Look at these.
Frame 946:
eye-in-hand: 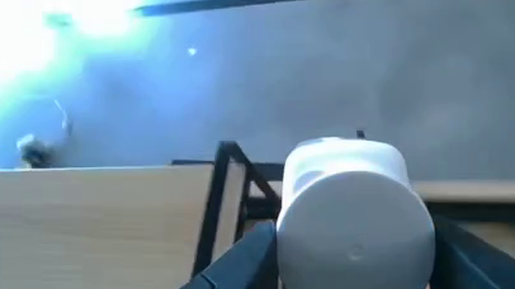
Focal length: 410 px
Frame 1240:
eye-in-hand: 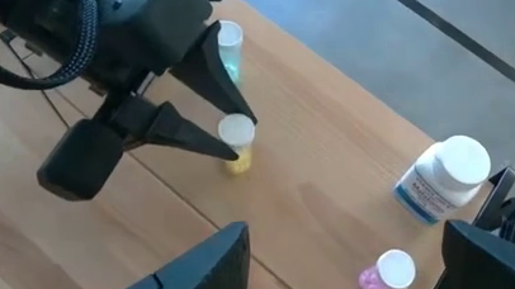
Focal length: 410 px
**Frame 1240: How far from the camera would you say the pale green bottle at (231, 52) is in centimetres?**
About 35.1 centimetres.

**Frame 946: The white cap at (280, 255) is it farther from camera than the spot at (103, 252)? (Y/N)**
N

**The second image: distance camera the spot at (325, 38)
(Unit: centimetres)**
It's roughly 173.1 centimetres from the lens.

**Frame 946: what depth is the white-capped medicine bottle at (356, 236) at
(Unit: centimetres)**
That's 9.3 centimetres.

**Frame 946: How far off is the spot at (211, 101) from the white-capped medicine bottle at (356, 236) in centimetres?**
Around 164.9 centimetres.

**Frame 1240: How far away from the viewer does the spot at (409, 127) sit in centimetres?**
Maybe 38.8 centimetres.

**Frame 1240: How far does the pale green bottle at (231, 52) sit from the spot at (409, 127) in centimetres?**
Around 18.2 centimetres.

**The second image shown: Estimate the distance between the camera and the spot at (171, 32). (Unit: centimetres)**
The camera is 23.1 centimetres from the spot at (171, 32).

